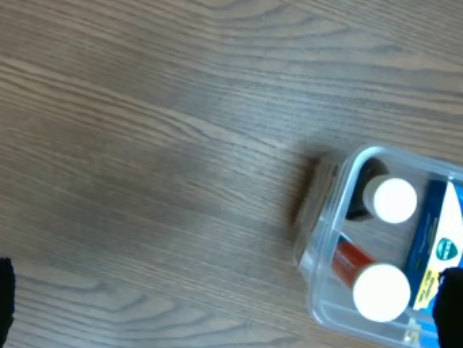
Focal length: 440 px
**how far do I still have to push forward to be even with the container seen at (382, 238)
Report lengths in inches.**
9.8 in

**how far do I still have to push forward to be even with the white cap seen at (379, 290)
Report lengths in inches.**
4.7 in

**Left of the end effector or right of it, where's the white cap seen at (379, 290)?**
right

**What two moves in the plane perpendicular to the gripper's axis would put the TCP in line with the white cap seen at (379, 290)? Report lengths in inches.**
3.7 in right, then 5.1 in down

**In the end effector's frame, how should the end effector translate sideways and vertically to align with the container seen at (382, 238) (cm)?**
14.6 cm right, then 19.9 cm down

